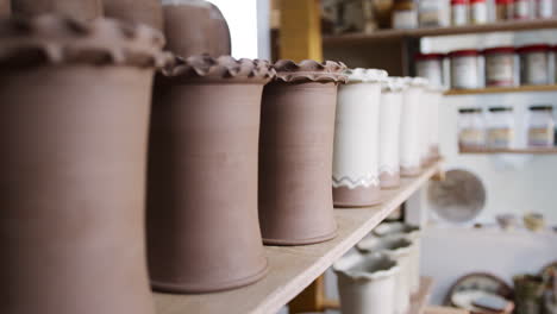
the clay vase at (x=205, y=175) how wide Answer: 4 inches
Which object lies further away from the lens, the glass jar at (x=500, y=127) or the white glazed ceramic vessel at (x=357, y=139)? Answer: the glass jar
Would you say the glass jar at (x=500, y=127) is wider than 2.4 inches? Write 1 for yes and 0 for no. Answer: 1
